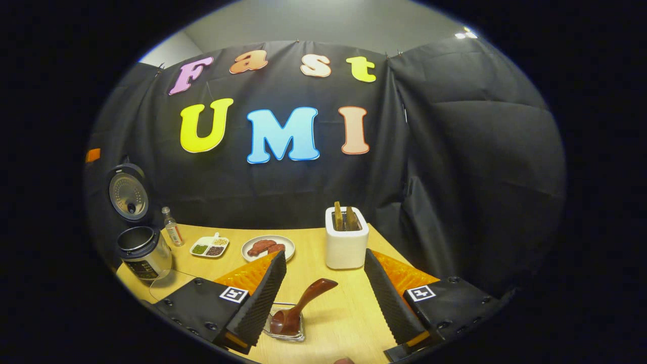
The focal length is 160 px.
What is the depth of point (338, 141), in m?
0.809
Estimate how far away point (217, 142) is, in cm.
65.4
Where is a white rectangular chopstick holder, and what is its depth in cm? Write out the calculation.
Pixel: (346, 245)
Edge pixels: (326, 235), (368, 235)
Size in the image = 368 − 326 = 42 px
Actual size ≈ 11.0 cm
Distance from the camera = focal length × actual size ÷ size in the image = 160 × 11.0 ÷ 42 = 41.9 cm
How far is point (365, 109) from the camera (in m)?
0.800
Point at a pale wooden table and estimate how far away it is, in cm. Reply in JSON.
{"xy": [323, 298], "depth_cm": 31.8}
